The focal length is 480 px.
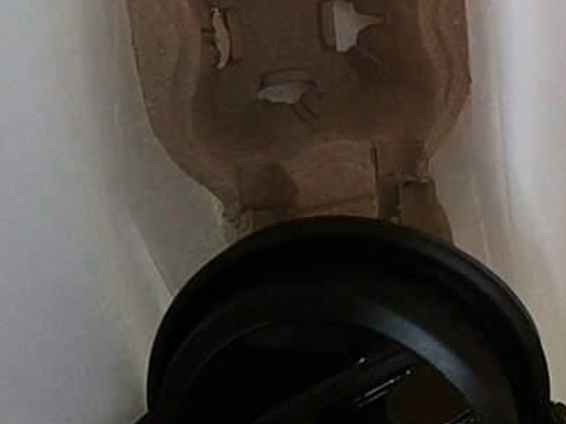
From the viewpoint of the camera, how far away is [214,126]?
0.410ft

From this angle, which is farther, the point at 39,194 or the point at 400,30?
the point at 39,194

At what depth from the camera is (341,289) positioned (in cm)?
7.7

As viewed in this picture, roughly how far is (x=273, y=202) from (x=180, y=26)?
0.051m

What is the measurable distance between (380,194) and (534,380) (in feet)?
0.201

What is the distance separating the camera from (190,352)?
0.080 metres

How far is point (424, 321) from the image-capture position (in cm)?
7.5

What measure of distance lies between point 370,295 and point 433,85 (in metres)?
0.064

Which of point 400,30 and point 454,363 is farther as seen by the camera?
point 400,30

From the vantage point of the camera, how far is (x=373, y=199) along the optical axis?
0.123 m

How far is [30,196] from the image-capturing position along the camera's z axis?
0.540ft

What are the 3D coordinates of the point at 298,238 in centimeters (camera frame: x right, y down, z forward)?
(0.3, 0.5, 8.5)

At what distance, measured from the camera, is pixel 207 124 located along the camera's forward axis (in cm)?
12.4

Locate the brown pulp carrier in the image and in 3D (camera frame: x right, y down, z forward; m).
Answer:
[298,38], at (0.004, -0.047, 0.126)

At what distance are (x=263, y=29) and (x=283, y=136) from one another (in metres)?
0.030

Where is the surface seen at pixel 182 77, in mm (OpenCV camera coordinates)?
(-26, -34, 118)

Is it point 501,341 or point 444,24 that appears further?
point 444,24

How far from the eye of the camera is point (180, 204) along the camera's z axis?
0.170 metres

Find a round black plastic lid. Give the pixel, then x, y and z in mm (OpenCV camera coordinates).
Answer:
(348, 380), at (11, 30, 81)
